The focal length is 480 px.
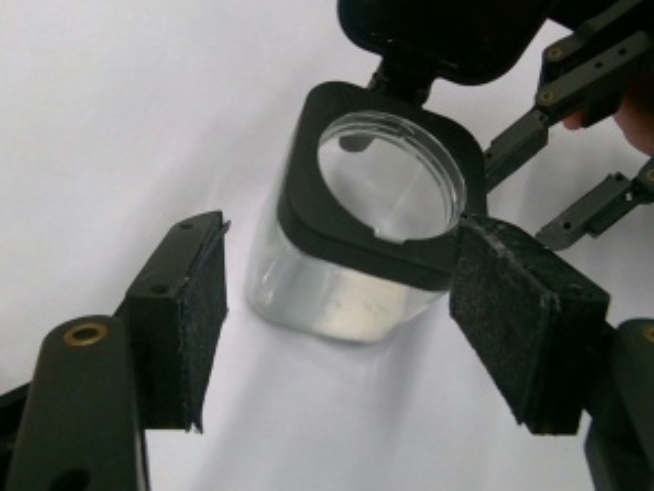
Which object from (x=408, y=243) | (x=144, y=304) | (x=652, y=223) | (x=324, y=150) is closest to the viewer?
(x=144, y=304)

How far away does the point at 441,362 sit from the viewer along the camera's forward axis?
23.7 cm

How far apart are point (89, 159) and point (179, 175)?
0.044 metres

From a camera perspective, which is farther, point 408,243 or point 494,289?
point 408,243

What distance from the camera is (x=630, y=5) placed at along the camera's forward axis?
0.695 ft

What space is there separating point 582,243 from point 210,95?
0.244 metres

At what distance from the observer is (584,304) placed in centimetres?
7.2

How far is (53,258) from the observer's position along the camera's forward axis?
19.8cm

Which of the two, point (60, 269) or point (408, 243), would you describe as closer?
point (408, 243)

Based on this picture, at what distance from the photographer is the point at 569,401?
7.8cm

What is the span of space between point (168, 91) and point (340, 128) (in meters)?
0.131

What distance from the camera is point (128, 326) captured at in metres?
0.071

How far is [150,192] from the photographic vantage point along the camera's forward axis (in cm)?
22.8

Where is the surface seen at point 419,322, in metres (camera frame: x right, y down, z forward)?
(0.046, 0.039, 0.243)

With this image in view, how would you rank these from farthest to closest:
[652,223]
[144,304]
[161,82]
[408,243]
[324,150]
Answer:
[652,223] > [161,82] > [324,150] > [408,243] > [144,304]

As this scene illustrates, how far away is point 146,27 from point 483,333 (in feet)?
0.899

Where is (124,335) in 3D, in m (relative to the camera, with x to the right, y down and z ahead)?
(-0.030, 0.013, 0.068)

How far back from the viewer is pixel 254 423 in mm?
194

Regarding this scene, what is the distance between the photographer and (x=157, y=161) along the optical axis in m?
0.238

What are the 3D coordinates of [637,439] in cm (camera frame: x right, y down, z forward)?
(4.0, 2.5, 6.5)

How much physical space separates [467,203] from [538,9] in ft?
0.233

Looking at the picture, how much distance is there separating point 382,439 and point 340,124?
0.440 ft

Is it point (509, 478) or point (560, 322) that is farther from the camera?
point (509, 478)
